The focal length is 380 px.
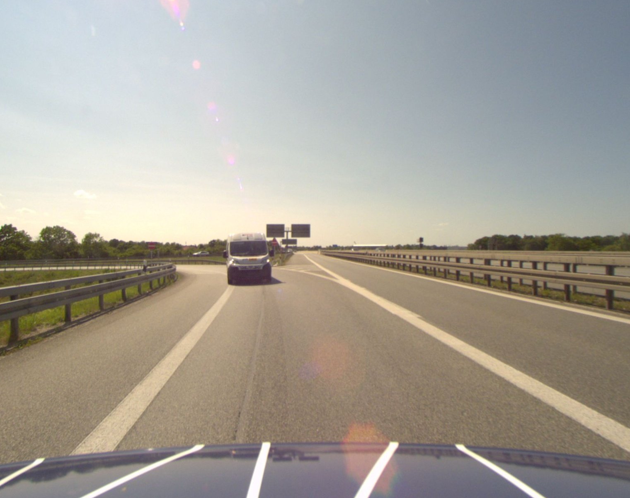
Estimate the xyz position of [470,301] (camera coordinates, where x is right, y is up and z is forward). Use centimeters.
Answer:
(437, -151, 1159)

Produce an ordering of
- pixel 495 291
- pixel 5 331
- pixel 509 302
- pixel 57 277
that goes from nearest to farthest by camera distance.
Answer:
pixel 5 331 < pixel 509 302 < pixel 495 291 < pixel 57 277

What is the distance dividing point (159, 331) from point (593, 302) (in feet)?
39.3

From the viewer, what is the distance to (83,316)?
945 centimetres

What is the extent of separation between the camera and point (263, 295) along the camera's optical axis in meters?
13.3

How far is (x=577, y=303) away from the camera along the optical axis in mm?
11810

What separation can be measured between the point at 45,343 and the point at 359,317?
6683mm

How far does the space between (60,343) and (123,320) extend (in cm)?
217

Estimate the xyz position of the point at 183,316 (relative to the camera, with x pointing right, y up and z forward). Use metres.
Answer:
(-3.44, -1.72, 9.31)

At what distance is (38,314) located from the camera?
6694 millimetres

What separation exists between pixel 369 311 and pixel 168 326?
4980 millimetres

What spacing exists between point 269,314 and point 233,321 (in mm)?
1161

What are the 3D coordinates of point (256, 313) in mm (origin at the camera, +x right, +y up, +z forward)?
(-1576, -1659, 9652)

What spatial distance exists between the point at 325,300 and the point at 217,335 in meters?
5.12

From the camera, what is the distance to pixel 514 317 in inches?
363

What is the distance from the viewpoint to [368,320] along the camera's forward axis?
8.68 metres

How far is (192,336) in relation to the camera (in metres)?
7.16

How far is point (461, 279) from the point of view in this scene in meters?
19.9

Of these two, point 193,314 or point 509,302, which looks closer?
point 193,314

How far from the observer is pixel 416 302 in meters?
11.3

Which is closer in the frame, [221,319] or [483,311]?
[221,319]

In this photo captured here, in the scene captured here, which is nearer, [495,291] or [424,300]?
[424,300]

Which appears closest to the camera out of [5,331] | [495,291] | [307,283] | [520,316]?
[5,331]
